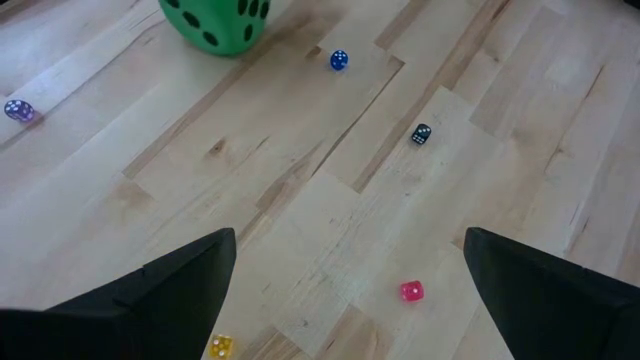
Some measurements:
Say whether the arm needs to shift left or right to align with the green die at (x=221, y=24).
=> Left
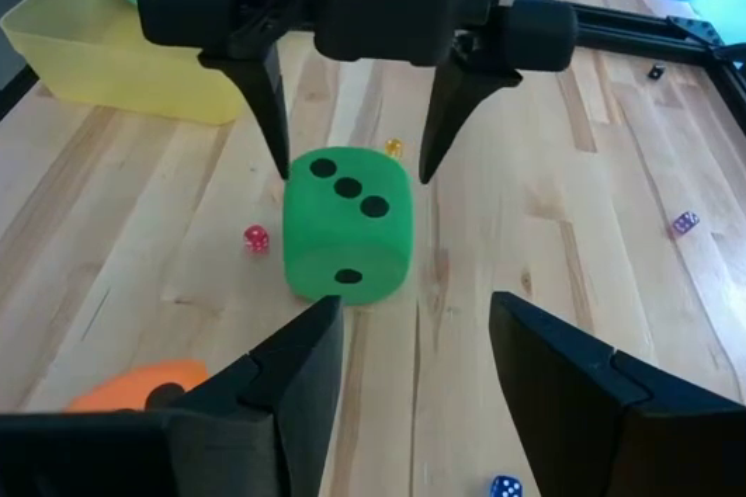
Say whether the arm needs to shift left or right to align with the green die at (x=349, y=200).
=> Left
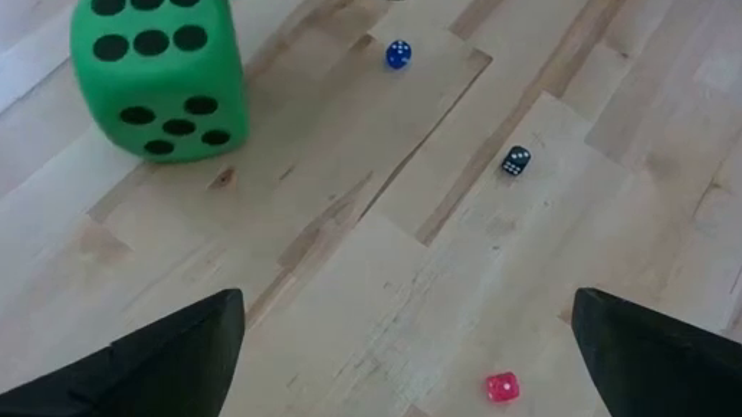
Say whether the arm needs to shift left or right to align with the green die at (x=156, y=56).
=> Left
